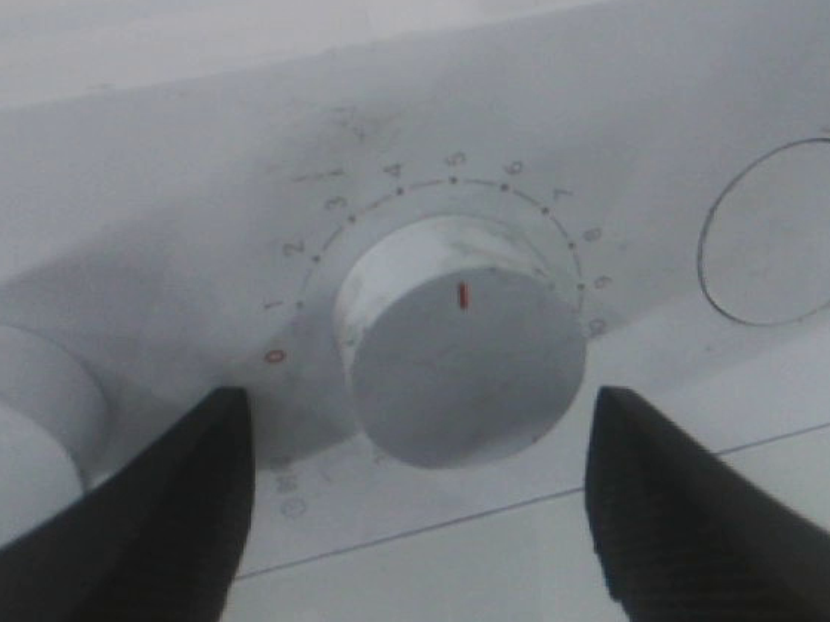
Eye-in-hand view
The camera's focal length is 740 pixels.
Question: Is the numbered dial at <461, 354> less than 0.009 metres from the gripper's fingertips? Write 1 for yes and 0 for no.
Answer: 0

